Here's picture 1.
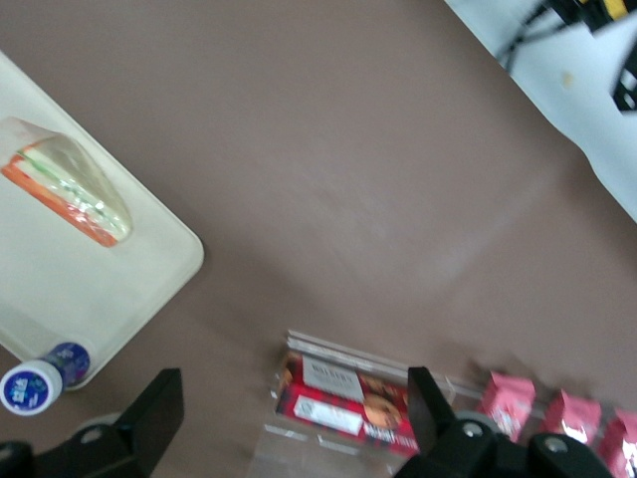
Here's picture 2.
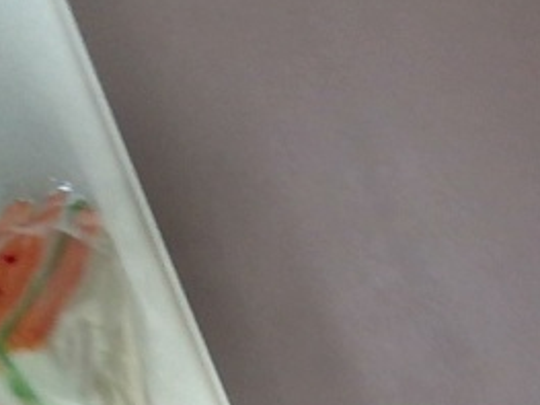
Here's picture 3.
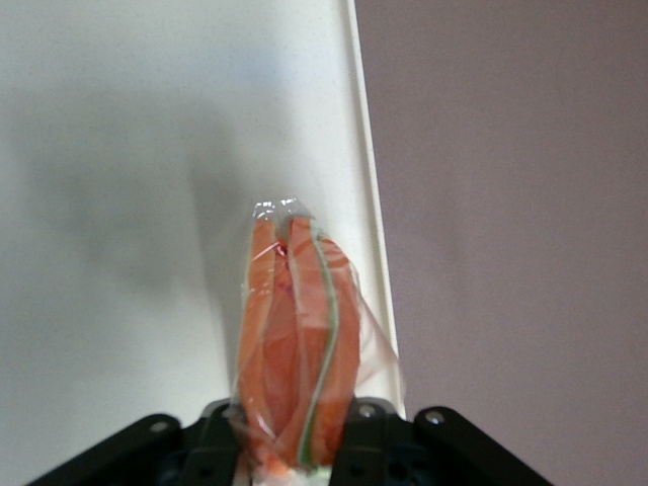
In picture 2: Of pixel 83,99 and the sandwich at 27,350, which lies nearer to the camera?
the sandwich at 27,350
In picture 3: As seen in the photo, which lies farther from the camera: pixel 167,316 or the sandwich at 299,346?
pixel 167,316
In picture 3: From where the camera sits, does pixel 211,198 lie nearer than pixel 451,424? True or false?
false
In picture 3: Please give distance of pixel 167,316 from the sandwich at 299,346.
4.2 inches
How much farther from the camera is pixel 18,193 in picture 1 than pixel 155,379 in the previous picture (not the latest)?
5.1 inches
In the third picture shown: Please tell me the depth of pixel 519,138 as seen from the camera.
8.2 inches
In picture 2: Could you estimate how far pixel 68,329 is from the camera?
10.6 inches
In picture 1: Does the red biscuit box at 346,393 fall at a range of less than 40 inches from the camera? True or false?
true
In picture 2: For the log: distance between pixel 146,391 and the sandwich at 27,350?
3.9 inches
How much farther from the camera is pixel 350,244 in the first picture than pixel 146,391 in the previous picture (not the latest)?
6.7 inches
